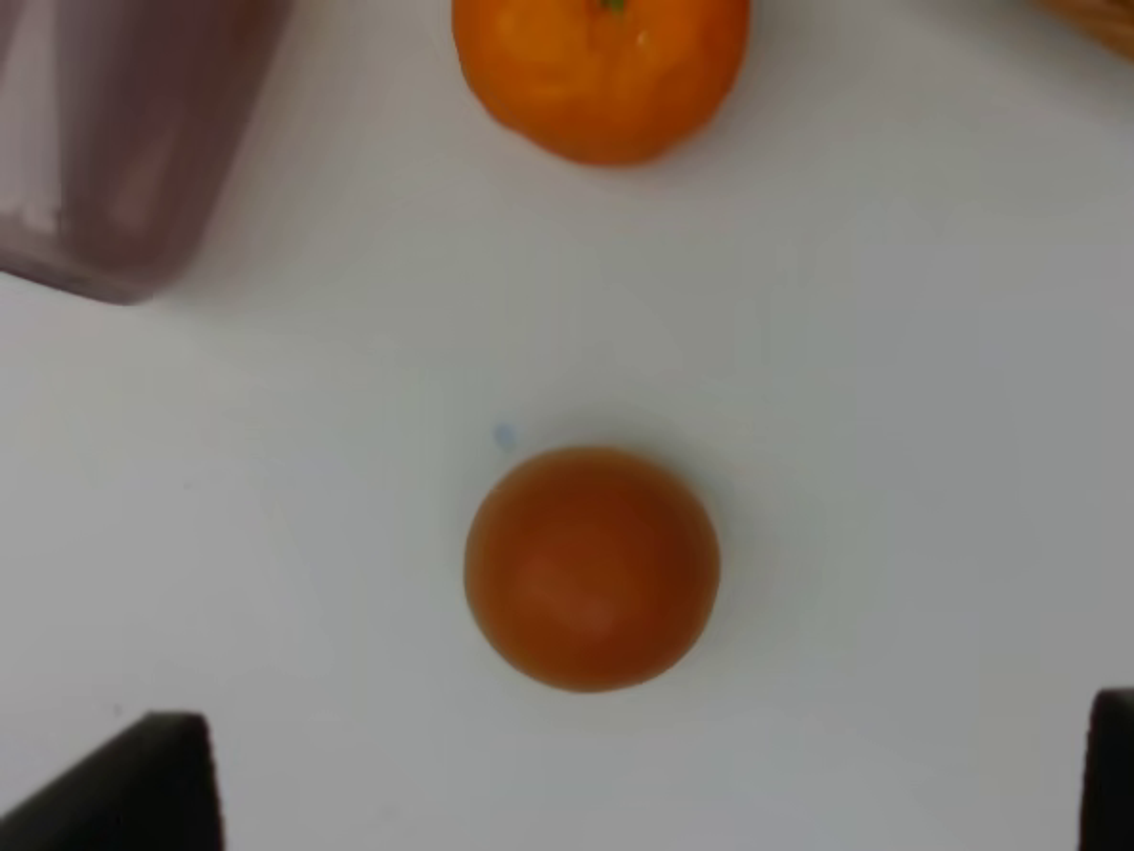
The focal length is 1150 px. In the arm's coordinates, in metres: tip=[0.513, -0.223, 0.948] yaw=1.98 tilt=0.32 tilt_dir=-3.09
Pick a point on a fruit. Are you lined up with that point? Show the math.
Fruit: pixel (589, 567)
Where the gripper would land: (551, 531)
Offset right in the image: about 0.009 m
Offset up in the image: about -0.008 m
Image right, in the arm's axes = (cos(yaw), sin(yaw)) = (cos(1.98), sin(1.98)) = (-0.398, 0.917)
Image up, in the arm's axes = (-sin(yaw), cos(yaw)) = (-0.917, -0.398)
Move = offset right * image right + offset up * image up = 0.009 * (-0.398, 0.917) + (-0.008) * (-0.917, -0.398) = (0.004, 0.011) m
Goal = tip + move = (0.513, -0.223) + (0.004, 0.011) = (0.517, -0.212) m
Length of the move = sqrt(0.004^2 + 0.011^2) = 0.012 m
Lined up (within 0.02 m)? 0.012 < 0.02, so yes
